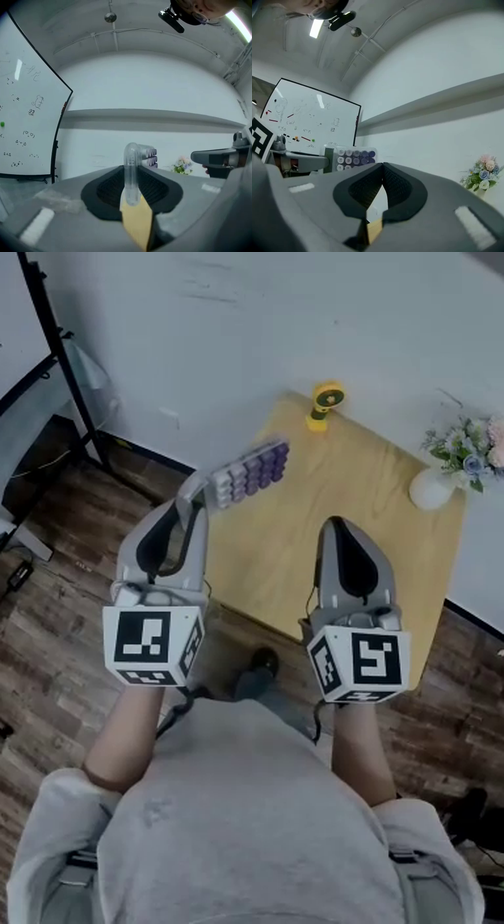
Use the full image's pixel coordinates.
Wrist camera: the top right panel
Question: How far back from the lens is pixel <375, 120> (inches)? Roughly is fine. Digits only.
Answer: 36

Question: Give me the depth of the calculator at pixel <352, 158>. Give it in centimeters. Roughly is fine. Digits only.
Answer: 18

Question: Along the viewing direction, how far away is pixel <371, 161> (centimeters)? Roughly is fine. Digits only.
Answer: 19

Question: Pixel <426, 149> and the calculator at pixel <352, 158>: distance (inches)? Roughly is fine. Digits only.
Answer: 21

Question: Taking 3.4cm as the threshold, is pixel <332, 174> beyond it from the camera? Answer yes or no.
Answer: yes

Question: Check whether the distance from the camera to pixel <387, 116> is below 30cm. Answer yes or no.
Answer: no

